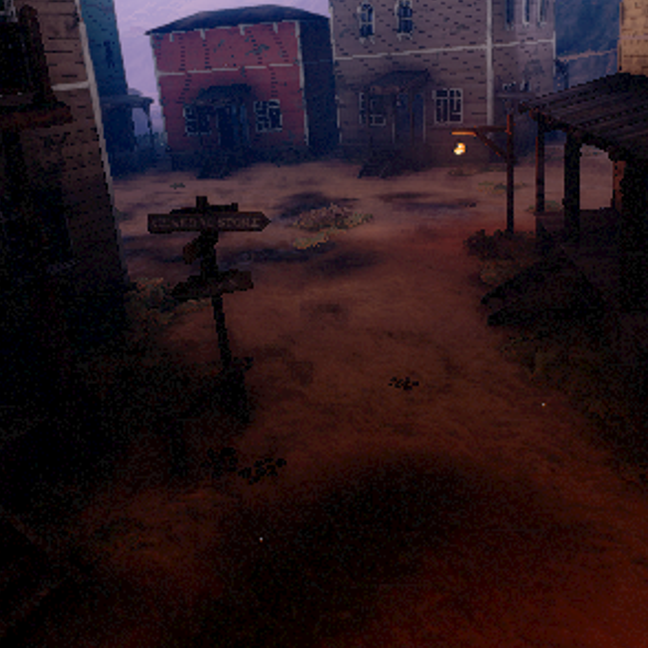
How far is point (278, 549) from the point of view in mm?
8006

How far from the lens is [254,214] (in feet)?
33.0

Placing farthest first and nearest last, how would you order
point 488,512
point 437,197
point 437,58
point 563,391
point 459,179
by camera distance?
point 437,58, point 459,179, point 437,197, point 563,391, point 488,512

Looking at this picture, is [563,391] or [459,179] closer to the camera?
[563,391]

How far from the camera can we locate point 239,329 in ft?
47.7

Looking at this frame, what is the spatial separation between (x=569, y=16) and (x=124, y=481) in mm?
53228

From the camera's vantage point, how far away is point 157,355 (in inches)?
531

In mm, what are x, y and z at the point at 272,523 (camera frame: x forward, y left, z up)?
(8464, 606, -2317)

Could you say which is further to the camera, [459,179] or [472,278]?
[459,179]

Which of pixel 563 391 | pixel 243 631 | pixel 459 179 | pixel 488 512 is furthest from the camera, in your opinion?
pixel 459 179

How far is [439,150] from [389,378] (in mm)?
22458

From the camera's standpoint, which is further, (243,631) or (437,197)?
(437,197)

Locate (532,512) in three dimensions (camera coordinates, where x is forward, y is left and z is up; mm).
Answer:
(8244, -2406, -2141)

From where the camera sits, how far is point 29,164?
12153 millimetres

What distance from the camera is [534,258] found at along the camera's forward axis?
56.4 ft

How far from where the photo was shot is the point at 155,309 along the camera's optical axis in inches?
624

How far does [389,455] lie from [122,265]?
7.57m

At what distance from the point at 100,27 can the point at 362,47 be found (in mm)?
16862

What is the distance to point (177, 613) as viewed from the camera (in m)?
7.23

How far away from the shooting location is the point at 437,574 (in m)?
7.44

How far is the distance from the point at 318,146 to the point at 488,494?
103 ft

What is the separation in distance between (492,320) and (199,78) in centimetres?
2744

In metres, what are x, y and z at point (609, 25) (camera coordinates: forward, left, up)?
(48.40, -20.14, 21.19)
